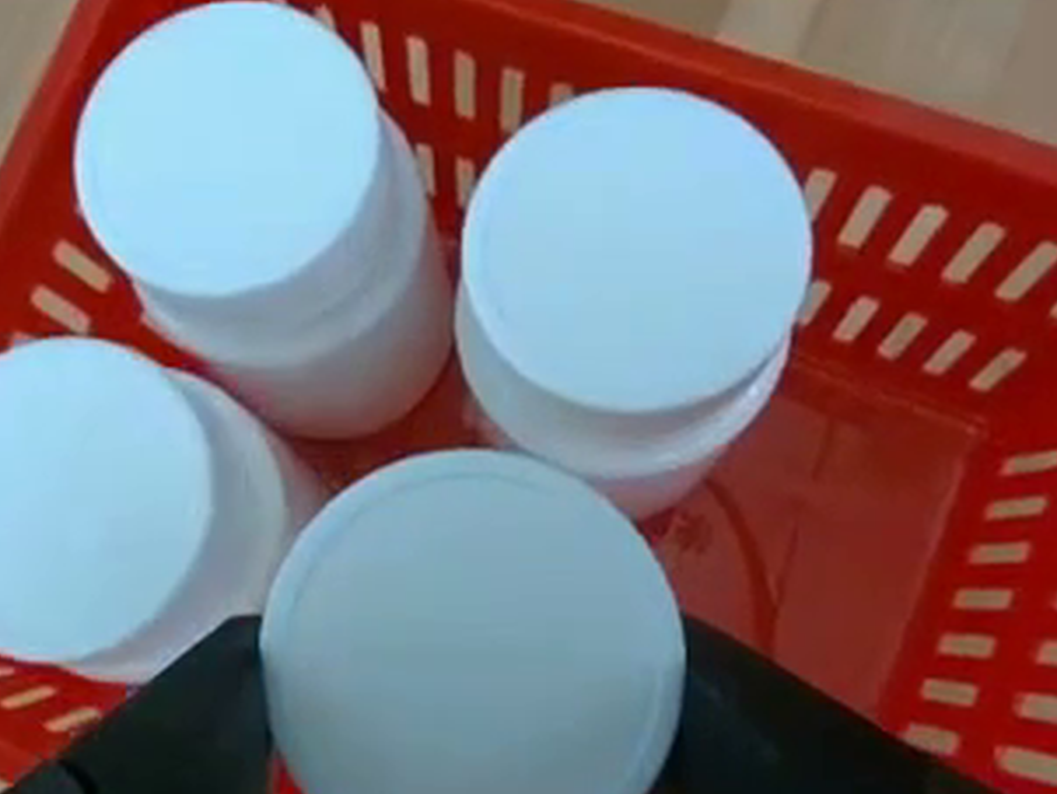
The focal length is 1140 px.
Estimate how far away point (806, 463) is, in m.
0.173
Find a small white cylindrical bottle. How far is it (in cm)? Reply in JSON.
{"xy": [253, 204], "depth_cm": 11.5}
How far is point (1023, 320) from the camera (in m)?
0.143
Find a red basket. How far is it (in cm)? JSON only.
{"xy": [974, 529], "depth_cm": 16.2}
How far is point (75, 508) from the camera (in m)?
0.110
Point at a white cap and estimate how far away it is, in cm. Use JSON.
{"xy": [470, 610], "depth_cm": 8.7}
